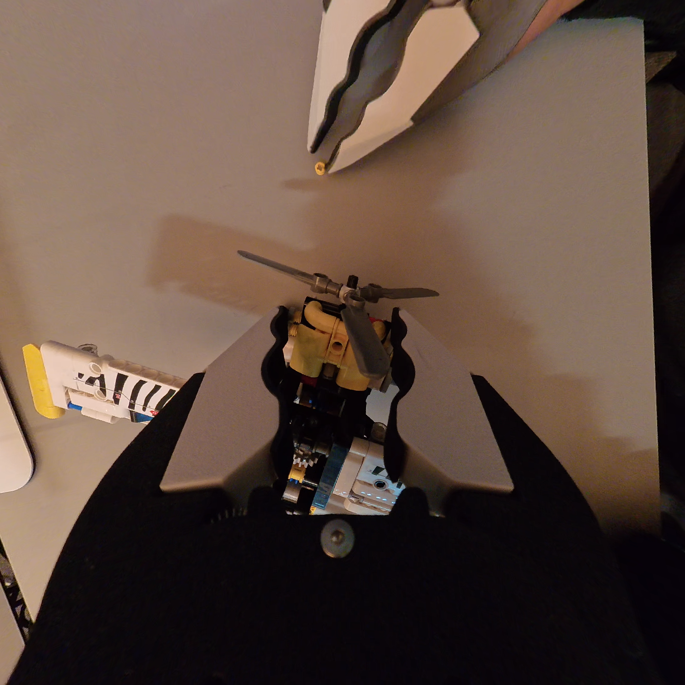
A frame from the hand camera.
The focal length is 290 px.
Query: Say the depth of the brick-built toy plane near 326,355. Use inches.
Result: ~5.2 inches.
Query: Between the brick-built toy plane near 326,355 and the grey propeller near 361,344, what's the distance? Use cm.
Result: ~3.6 centimetres.
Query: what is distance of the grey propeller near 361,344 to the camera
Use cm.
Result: ~10.0 centimetres.
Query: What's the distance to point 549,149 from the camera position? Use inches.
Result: ~7.8 inches.
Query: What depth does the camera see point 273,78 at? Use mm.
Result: ~200 millimetres.
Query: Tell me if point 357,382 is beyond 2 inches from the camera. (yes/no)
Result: Yes.
